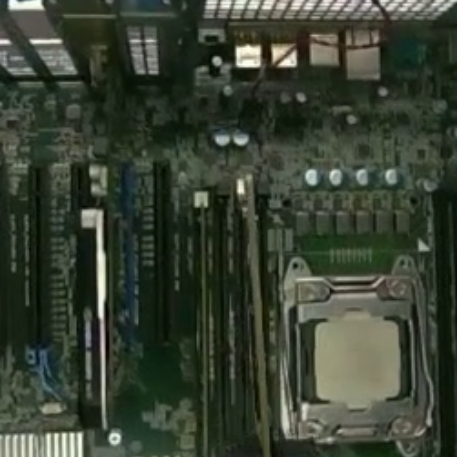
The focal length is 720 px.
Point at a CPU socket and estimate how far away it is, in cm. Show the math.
Location: (357, 381)
Endpoints: (355, 278), (357, 442)
Apparent span = sqrt((357 - 355)^2 + (442 - 278)^2) = 164 px
Actual span: about 8.2 cm
Depth = focal length * actual span / apparent span = 720 * 8.2 / 164 = 36.0 cm
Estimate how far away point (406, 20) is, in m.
0.340
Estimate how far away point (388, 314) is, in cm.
36.3
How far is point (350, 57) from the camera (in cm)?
34.6
